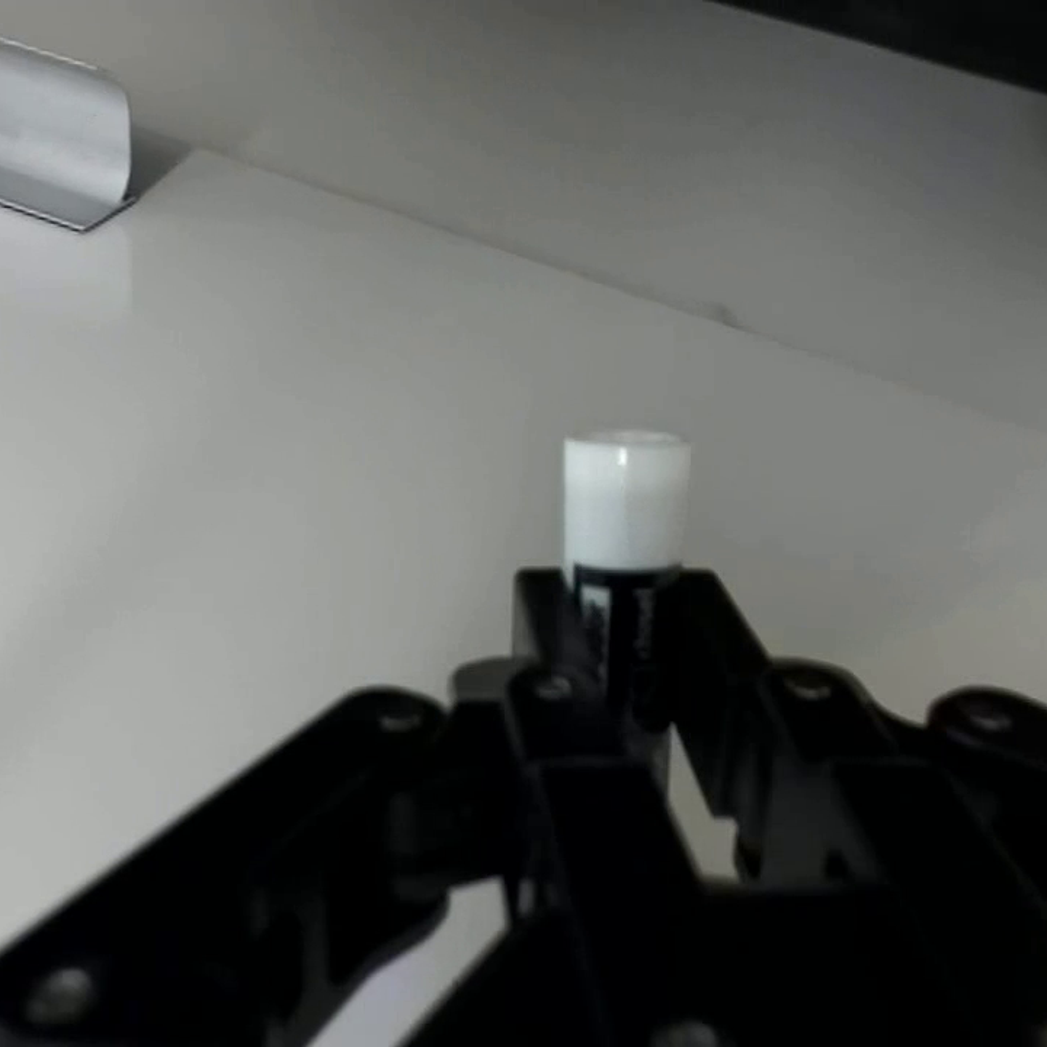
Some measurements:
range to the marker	153 mm
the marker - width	15 mm
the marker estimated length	41 mm
